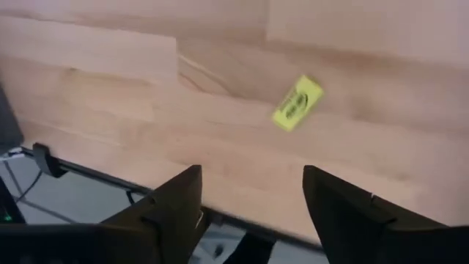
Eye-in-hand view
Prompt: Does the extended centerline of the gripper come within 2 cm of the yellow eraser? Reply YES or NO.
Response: NO

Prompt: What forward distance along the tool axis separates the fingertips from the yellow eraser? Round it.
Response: around 9 cm

